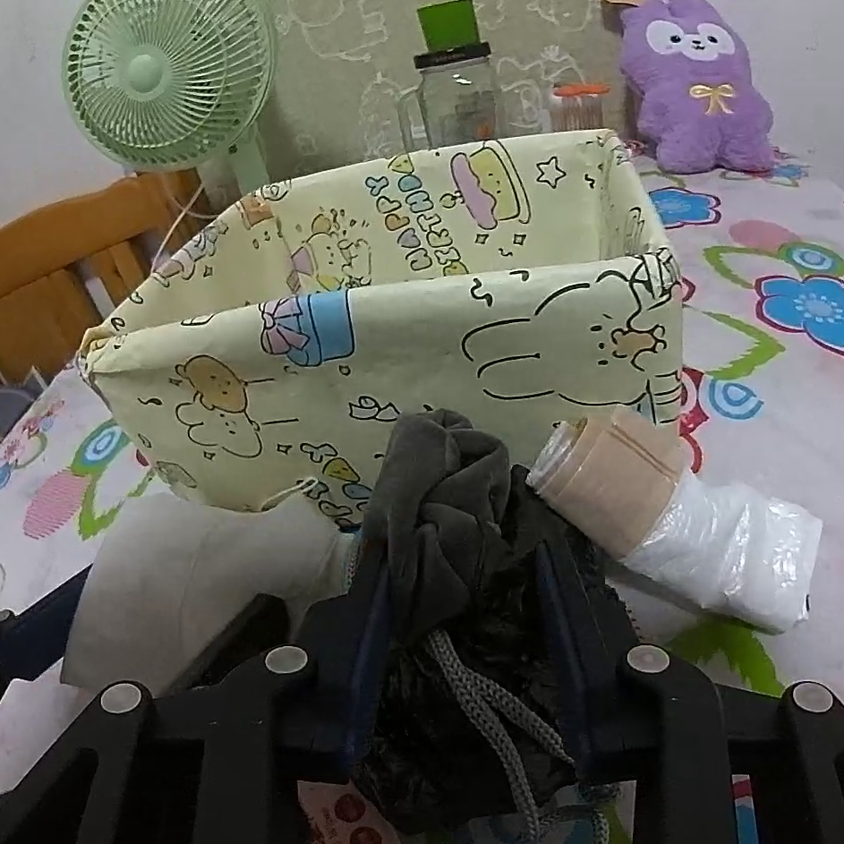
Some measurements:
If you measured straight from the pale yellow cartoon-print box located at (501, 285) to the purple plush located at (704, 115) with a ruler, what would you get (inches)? 16.7 inches
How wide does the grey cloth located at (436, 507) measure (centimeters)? 3.3 centimeters
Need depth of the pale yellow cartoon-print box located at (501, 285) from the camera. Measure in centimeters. 12.5 centimeters
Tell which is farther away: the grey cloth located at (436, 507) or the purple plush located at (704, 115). the purple plush
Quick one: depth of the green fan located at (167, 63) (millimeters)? 338 millimeters
